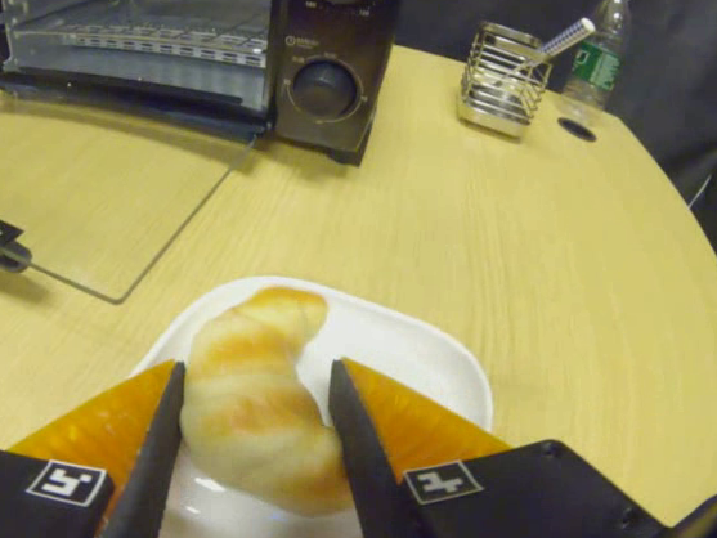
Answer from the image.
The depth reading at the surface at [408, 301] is 216 millimetres.
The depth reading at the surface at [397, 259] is 237 millimetres.
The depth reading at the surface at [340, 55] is 210 millimetres.
